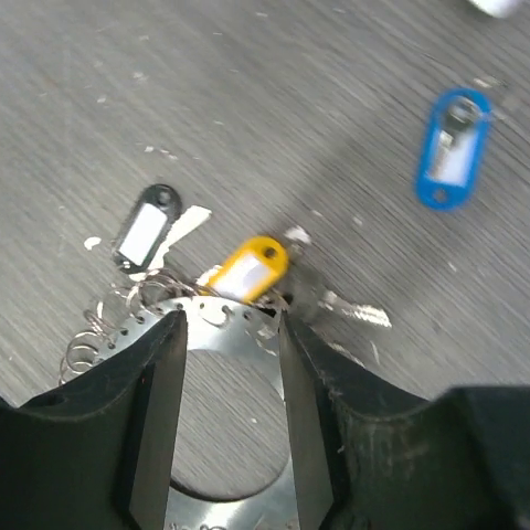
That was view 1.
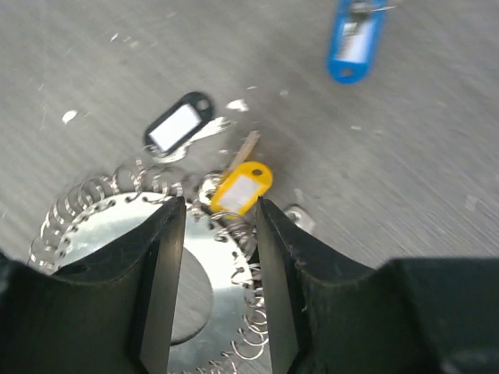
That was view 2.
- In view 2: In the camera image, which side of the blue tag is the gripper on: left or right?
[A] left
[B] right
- [A] left
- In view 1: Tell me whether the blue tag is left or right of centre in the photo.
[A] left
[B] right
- [B] right
